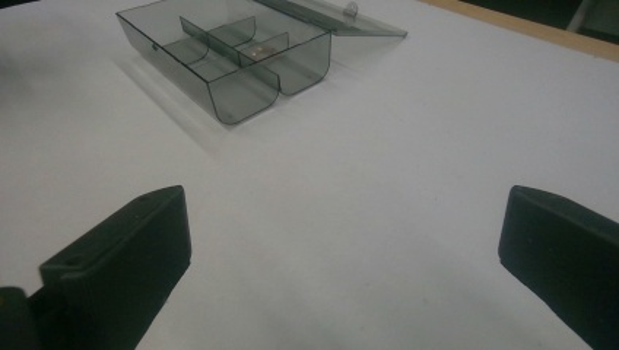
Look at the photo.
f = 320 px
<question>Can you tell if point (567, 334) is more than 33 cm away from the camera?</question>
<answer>no</answer>
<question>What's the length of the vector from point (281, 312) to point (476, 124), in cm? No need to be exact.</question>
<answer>21 cm</answer>
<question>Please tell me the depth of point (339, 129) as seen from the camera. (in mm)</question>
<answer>257 mm</answer>
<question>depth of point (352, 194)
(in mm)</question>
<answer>211 mm</answer>
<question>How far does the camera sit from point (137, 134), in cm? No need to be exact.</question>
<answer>26 cm</answer>
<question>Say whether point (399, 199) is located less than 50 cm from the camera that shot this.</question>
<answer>yes</answer>
